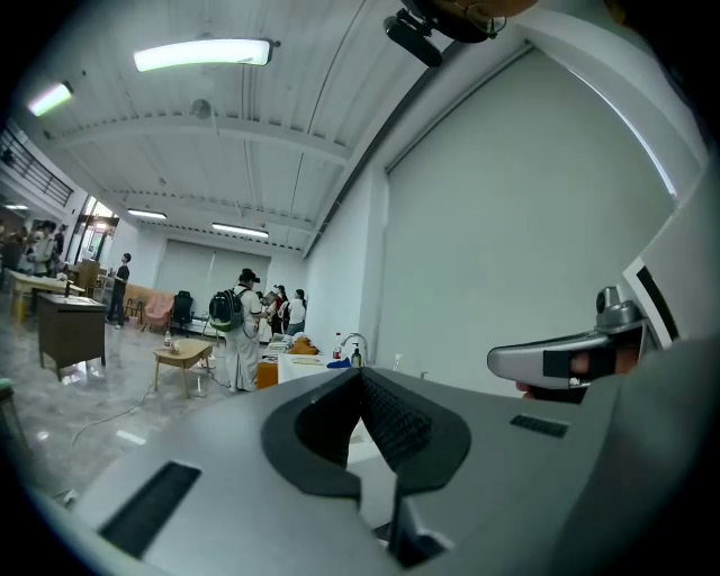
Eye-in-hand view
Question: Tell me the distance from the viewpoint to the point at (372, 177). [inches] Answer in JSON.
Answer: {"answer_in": 61.6}

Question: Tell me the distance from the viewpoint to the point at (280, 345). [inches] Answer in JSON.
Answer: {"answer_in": 106.6}

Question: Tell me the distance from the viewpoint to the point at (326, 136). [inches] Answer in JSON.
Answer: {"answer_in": 63.9}

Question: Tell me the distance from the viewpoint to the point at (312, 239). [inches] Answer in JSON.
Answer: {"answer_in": 152.9}

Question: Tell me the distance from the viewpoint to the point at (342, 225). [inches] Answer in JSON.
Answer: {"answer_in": 87.3}

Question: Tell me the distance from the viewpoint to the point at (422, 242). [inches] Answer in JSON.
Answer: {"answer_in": 41.8}

